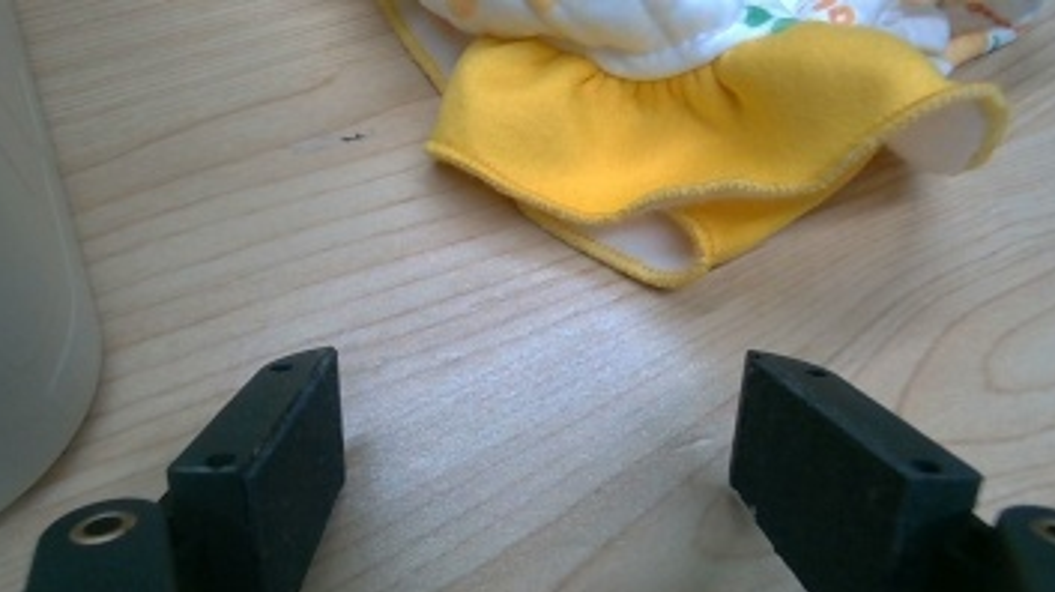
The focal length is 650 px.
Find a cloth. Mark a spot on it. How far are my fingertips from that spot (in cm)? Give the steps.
Where the fingertips would meet: pixel (533, 402), depth ≈ 11.4 cm
Cloth: pixel (664, 168), depth ≈ 12.9 cm
Ahead = object depth - fingertip depth = 12.9 - 11.4 = 1.5 cm
Right of the fingertips ≈ 2.7 cm
Down from the fingertips ≈ -4.5 cm
Straight-line distance = √(ahead² + right² + down²) = √(1.5² + 2.7² + (-4.5)²) = 5.5 cm
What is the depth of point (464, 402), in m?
0.113
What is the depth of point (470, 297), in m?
0.124
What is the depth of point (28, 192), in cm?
9.8
